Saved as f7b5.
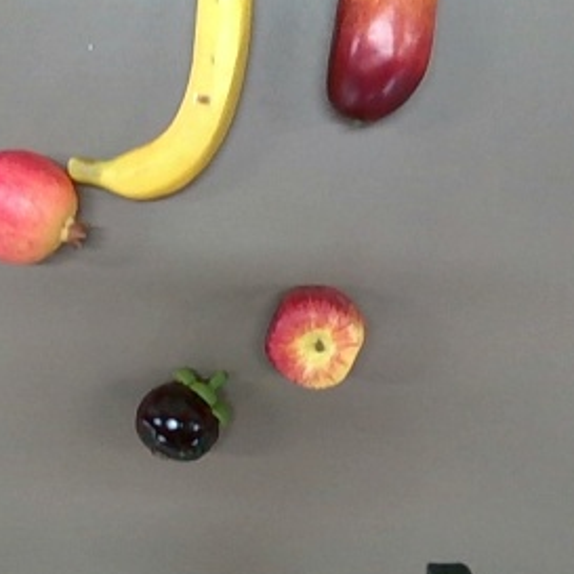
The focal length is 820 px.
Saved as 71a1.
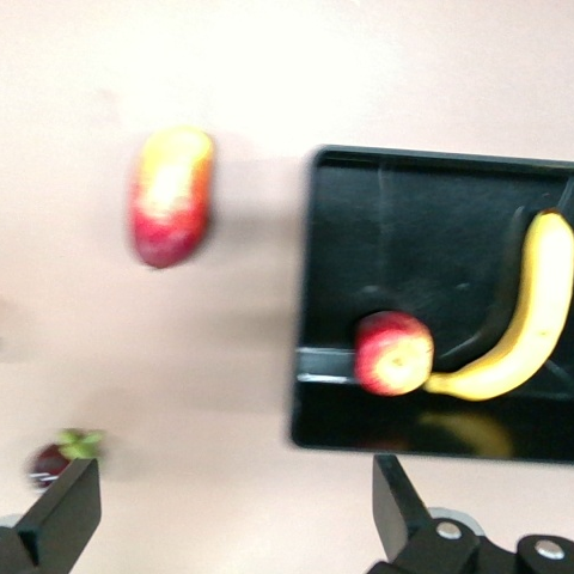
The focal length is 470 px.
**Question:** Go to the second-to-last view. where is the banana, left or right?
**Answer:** left

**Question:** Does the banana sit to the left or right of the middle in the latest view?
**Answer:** right

